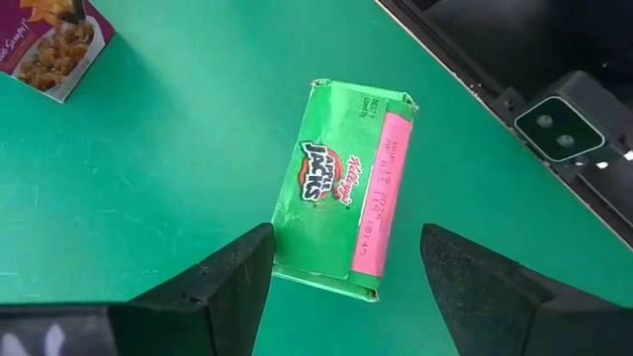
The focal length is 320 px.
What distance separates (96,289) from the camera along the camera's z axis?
0.719 ft

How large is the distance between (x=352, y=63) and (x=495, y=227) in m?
0.160

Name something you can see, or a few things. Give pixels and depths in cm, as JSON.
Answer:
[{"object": "green cereal carton", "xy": [346, 191], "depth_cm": 11.0}]

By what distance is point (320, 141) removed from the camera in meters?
0.116

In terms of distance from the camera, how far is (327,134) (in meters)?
0.116

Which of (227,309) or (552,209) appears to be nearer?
(227,309)

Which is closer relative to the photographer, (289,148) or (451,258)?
(451,258)

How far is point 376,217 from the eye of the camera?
0.108 meters

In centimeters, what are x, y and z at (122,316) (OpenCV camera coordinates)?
(-2.3, 1.6, 3.6)

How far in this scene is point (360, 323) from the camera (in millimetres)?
214

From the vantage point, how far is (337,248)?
106mm

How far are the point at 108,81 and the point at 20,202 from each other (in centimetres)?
10.8

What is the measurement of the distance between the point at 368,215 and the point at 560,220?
0.649 ft

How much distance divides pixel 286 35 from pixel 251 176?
11.6cm

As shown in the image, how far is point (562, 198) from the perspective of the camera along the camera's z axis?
231 mm

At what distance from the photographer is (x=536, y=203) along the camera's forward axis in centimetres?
23.0

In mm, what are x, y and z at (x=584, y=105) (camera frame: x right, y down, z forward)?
(157, -45, 188)
